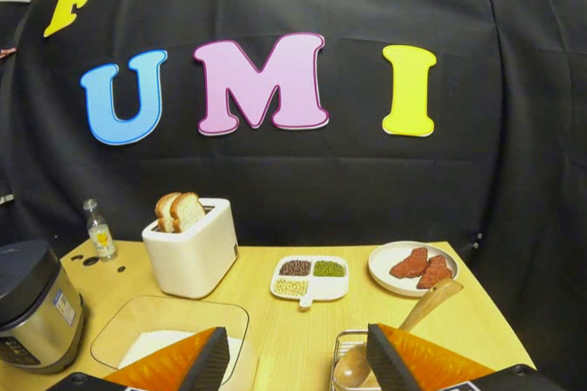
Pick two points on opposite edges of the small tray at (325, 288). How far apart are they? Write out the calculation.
Actual size ≈ 15.9 cm
Opposite edges: (271, 281), (348, 283)
Apparent size = sqrt((348 - 271)^2 + (283 - 281)^2) = 77 px
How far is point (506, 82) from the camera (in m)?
0.624
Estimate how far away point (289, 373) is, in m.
0.330
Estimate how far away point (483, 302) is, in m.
0.403
